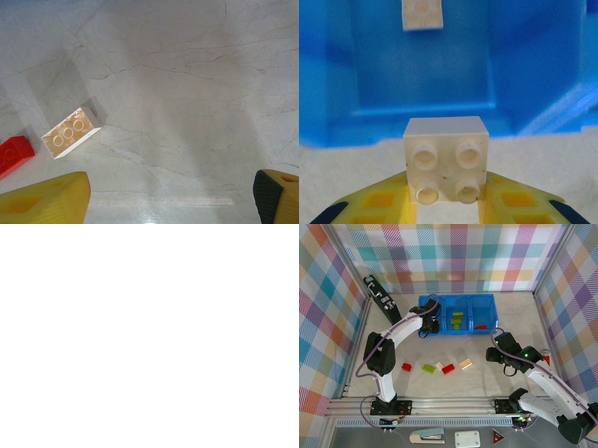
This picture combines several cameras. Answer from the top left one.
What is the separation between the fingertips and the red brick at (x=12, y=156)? 258 millimeters
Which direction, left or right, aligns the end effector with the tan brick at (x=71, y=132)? left
